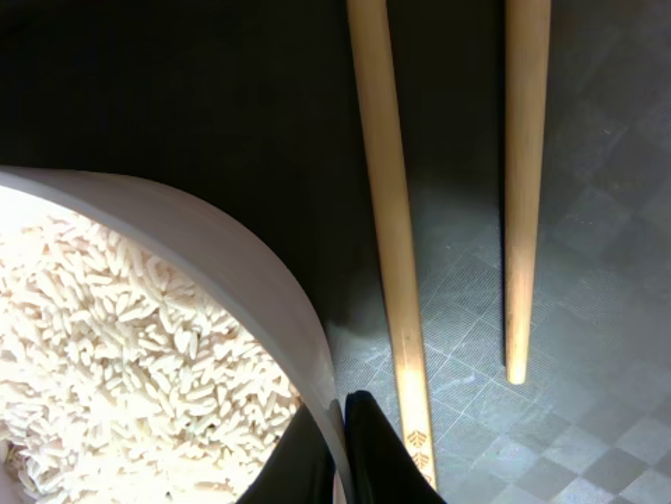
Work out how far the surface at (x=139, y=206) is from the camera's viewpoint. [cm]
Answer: 7.9 cm
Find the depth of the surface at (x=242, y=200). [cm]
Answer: 10.0 cm
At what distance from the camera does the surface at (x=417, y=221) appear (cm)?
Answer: 9.7 cm
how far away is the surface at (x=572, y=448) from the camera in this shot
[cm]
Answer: 11.3 cm
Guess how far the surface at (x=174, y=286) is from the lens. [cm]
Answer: 10.2 cm
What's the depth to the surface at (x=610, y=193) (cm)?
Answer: 9.0 cm
